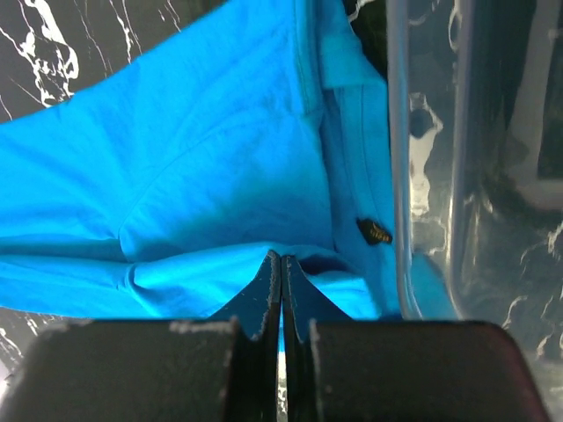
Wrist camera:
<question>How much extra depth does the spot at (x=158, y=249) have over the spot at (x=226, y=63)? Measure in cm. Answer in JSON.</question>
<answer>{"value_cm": 8.9}</answer>
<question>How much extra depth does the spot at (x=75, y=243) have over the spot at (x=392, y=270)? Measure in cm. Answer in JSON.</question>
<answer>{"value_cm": 12.5}</answer>
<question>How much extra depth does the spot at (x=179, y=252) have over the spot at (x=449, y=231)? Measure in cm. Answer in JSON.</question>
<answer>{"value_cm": 8.6}</answer>
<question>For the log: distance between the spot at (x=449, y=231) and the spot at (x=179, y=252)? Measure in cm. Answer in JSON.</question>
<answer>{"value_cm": 18.9}</answer>
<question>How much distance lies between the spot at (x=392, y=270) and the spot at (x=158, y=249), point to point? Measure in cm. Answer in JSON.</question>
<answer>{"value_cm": 17.6}</answer>
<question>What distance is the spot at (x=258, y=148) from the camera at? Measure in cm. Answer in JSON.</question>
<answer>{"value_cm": 19.7}</answer>
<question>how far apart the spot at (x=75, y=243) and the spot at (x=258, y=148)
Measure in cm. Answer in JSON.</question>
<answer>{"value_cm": 23.6}</answer>
